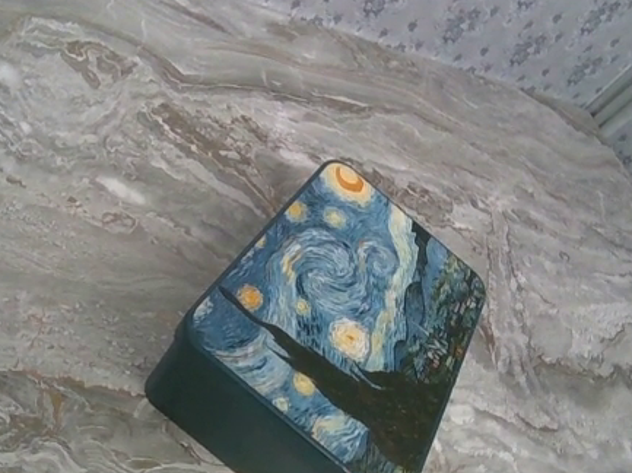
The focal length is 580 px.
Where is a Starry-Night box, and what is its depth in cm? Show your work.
Pixel: (314, 364)
Endpoints: (228, 267), (434, 435)
Span in the image = √((434 − 228)² + (435 − 267)²) = 266 px
True span ≈ 12.8 cm
Distance from the camera = focal length × true span ÷ span in the image = 580 × 12.8 ÷ 266 = 27.9 cm
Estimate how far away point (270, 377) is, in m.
0.25
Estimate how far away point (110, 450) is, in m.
0.28
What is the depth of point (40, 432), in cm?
27.2
